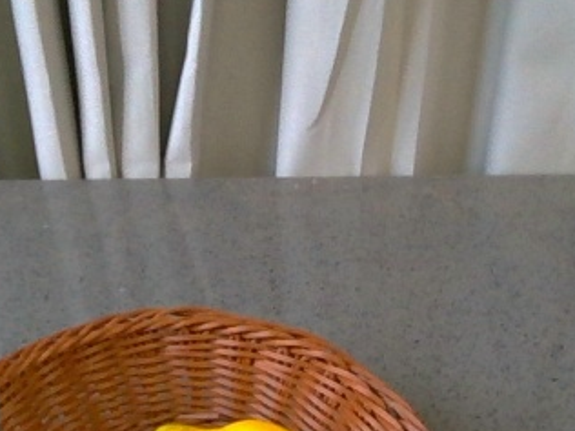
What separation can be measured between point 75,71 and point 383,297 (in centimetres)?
31.2

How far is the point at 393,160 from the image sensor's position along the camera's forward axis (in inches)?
25.50

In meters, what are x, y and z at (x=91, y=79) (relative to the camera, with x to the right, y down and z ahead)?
(-0.160, -0.111, 0.585)

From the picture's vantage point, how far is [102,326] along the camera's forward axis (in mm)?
365

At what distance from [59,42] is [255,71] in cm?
16.2

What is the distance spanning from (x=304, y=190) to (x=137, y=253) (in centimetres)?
16.2

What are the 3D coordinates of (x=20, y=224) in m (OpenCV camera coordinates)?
(-0.216, 0.007, 0.573)

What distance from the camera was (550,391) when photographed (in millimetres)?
428

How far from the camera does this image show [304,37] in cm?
56.5

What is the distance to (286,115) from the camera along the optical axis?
613 mm

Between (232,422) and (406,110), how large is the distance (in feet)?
1.110

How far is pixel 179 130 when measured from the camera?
0.611 m

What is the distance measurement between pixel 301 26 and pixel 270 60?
0.185ft

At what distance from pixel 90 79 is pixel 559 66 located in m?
0.376

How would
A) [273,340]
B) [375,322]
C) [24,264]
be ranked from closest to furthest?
[273,340] < [375,322] < [24,264]

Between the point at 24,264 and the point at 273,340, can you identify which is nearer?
the point at 273,340

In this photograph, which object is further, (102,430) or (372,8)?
(372,8)

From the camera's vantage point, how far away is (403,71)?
600 millimetres

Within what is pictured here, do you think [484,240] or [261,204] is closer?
[484,240]

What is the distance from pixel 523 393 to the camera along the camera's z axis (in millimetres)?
426

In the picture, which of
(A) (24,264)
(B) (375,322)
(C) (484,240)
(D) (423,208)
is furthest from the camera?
(D) (423,208)

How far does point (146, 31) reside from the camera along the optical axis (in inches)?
22.25

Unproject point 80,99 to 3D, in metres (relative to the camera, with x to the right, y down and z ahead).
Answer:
(-0.174, -0.098, 0.603)
